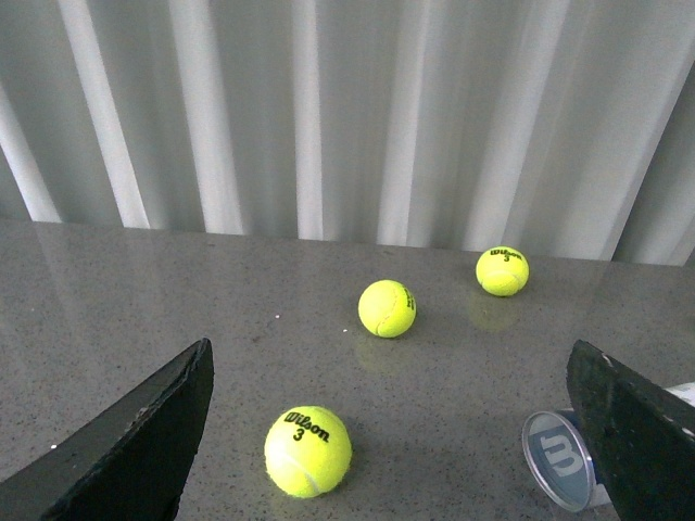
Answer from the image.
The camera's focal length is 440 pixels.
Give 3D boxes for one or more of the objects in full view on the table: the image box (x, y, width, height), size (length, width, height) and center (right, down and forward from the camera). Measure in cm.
yellow tennis ball: [264, 406, 88, 92]; [6.5, 4.8, 6.3]; [-3.0, 15.6, 33.3] cm

